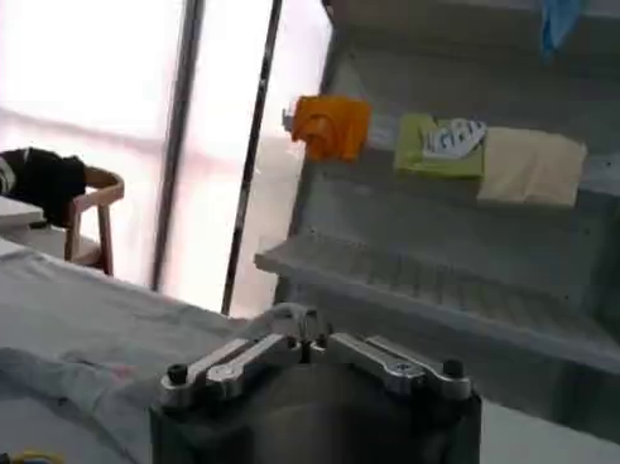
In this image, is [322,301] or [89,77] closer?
[322,301]

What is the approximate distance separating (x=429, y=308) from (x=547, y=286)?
1.693 feet

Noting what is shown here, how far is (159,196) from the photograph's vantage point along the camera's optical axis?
1865 mm

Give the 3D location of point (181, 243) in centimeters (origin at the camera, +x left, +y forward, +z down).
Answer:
(58.4, 187.0, 5.4)

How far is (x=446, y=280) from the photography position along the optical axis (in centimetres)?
119.5

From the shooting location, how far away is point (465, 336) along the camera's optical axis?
133.0 cm

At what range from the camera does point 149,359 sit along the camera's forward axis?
412mm

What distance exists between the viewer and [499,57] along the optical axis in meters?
1.204

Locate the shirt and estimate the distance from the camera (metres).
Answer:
(22, 330), 0.411 metres

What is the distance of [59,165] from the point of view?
67.59 inches

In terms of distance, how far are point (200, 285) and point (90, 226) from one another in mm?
671

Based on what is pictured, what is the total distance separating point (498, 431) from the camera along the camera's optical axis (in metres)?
0.421

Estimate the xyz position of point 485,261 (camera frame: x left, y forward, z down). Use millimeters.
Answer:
(-537, 1301, 91)

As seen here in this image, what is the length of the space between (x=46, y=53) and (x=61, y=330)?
2.121 m

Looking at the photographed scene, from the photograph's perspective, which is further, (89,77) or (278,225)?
(89,77)

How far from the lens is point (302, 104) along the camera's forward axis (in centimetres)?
102.9

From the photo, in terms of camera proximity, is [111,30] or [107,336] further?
[111,30]

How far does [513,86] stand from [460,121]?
17.20 inches
